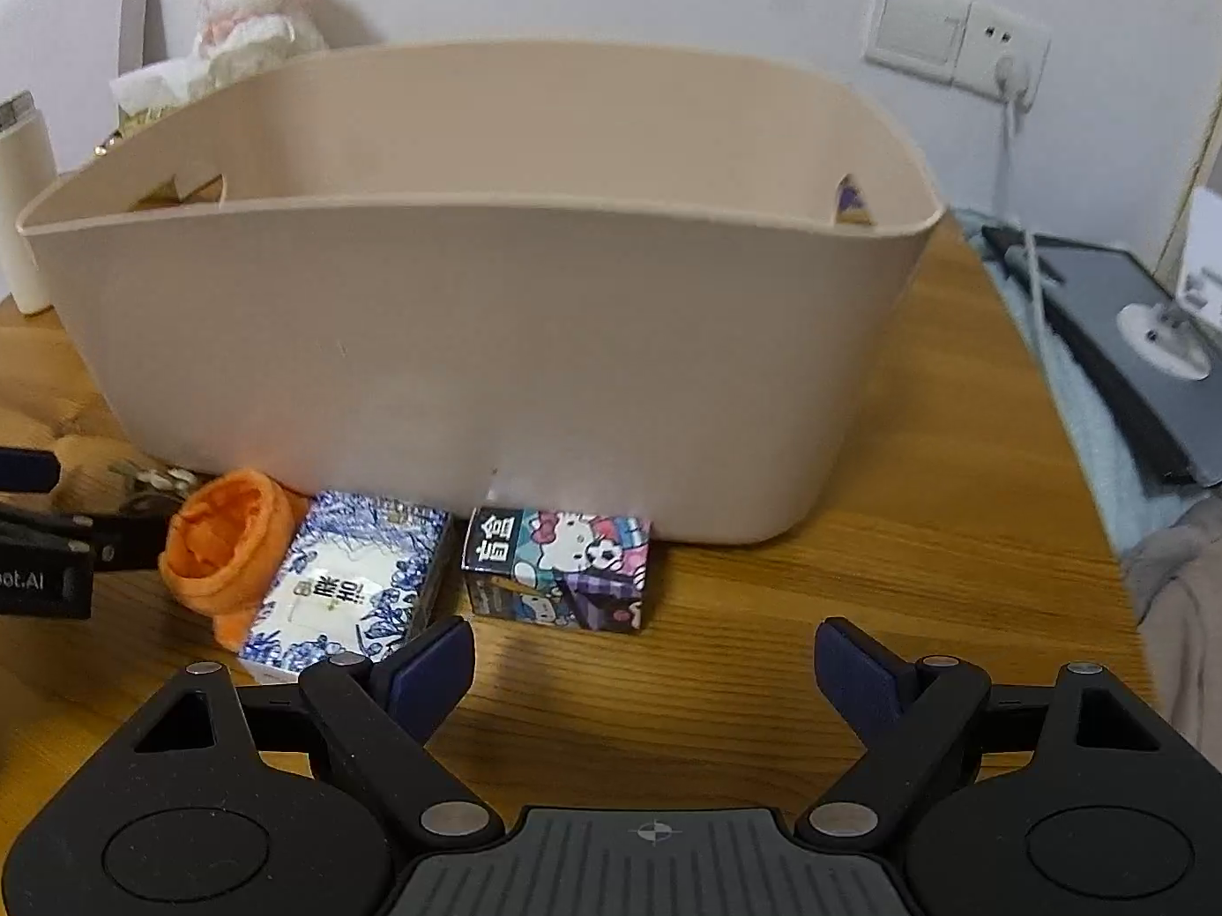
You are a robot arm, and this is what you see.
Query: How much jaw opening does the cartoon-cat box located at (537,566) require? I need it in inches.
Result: Looks like 1.3 inches.
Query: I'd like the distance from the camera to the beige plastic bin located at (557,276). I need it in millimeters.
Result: Somewhere near 128 millimeters.
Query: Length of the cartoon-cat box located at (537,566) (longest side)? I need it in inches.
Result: My estimate is 2.0 inches.
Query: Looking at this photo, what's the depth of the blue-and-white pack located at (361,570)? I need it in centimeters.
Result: I'd estimate 17.1 centimeters.
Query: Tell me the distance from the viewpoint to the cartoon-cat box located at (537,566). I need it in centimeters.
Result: Depth: 17.7 centimeters.
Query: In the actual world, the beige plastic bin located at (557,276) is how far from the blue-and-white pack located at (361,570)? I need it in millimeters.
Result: About 102 millimeters apart.
